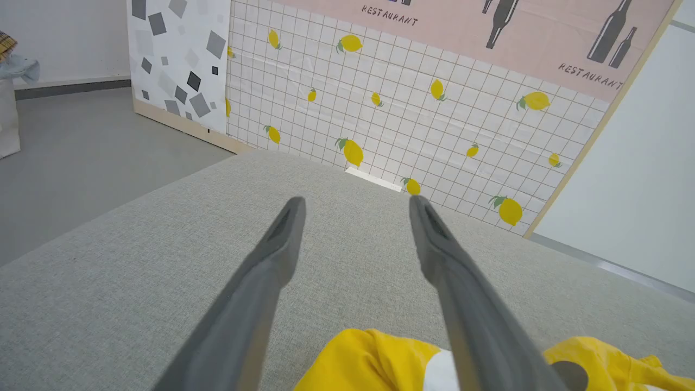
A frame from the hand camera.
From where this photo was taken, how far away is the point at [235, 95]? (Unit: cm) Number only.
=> 105.5
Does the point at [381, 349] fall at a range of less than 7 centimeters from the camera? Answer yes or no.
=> no
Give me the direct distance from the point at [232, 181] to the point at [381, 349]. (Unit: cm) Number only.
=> 31.0
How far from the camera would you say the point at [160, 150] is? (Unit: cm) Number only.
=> 106.6
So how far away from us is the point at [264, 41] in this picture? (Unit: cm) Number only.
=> 92.8
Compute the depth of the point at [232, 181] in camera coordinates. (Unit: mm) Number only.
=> 382
